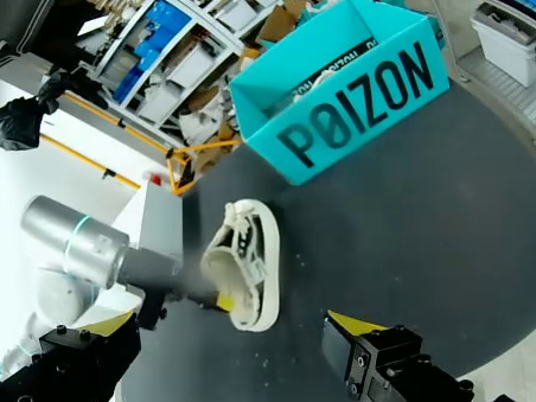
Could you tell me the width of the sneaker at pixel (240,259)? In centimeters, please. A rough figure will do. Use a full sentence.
The breadth of the sneaker at pixel (240,259) is about 13 centimeters.
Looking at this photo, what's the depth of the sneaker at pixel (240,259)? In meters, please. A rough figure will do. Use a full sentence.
In camera coordinates, the sneaker at pixel (240,259) has a depth of 0.39 meters.
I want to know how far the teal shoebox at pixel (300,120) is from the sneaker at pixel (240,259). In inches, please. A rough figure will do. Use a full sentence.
The Euclidean distance from the teal shoebox at pixel (300,120) to the sneaker at pixel (240,259) measures 9 inches.
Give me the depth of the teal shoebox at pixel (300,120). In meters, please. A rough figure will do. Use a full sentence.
The camera is separated from the teal shoebox at pixel (300,120) by 0.36 meters.
